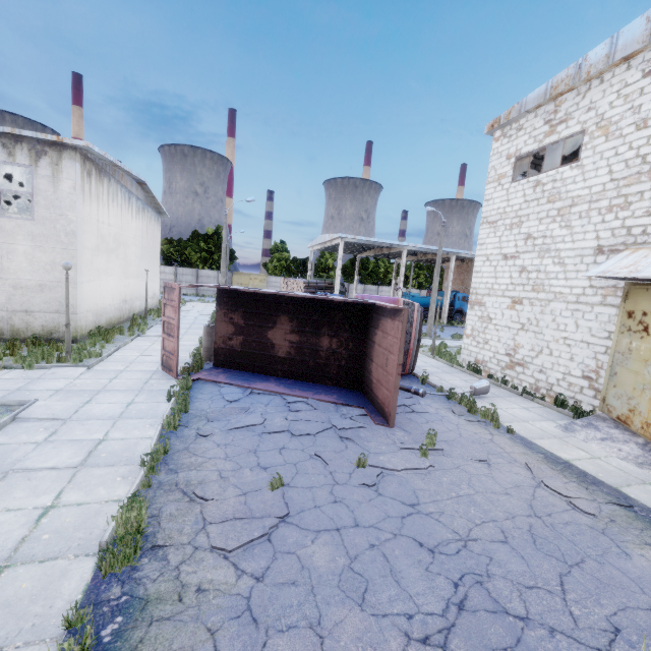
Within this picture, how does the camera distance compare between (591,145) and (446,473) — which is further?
(591,145)

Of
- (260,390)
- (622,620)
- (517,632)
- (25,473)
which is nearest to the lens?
(517,632)

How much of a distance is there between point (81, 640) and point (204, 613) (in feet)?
3.53

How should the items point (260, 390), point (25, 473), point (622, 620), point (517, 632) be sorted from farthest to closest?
point (260, 390) > point (25, 473) > point (622, 620) > point (517, 632)

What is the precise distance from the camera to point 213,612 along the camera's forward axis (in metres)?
3.47

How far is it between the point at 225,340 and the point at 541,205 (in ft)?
42.3

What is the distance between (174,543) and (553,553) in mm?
5328

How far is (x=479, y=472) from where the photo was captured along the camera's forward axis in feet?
22.0

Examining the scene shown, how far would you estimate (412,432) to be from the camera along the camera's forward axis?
817 centimetres

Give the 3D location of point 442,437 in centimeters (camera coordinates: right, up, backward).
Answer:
(294, -281, -814)

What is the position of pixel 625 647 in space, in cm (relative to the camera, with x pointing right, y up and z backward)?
(313, -337, -340)

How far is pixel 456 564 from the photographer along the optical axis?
438cm

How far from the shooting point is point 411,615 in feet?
11.9

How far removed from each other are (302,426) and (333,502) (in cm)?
273

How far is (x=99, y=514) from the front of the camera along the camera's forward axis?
468cm

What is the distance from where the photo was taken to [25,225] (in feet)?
42.0

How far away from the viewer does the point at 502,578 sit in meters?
4.22

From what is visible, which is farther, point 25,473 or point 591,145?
point 591,145

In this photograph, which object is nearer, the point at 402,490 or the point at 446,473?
the point at 402,490

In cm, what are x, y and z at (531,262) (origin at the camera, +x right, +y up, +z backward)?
(802, 244, -1267)

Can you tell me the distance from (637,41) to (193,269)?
45.2m

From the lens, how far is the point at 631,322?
9.23 m

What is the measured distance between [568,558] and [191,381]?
9403 millimetres
